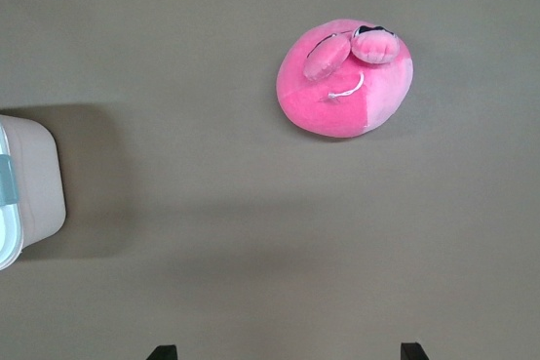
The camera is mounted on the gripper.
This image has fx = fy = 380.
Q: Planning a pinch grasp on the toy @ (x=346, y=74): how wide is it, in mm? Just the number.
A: 169
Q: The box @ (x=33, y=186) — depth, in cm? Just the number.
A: 56.1
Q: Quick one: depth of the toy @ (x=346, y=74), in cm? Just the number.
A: 45.1
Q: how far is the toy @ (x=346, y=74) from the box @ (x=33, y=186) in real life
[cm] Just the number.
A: 49.0
